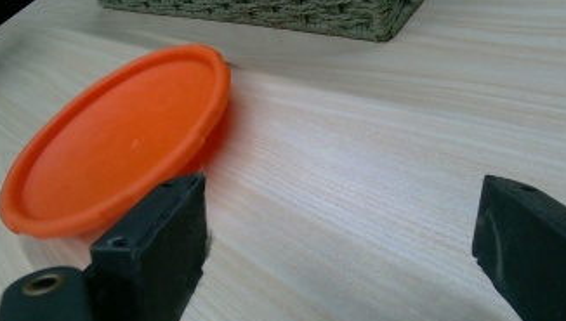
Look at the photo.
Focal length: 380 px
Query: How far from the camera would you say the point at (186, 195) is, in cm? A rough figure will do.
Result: It's about 8 cm away.
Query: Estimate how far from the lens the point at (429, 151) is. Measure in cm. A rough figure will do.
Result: Maybe 16 cm.
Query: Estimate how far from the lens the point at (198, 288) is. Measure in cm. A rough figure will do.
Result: 16 cm or so.
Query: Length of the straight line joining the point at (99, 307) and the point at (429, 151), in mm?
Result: Roughly 135 mm.
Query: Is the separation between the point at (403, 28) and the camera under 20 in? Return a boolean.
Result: true
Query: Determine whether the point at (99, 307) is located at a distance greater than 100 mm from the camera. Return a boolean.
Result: false
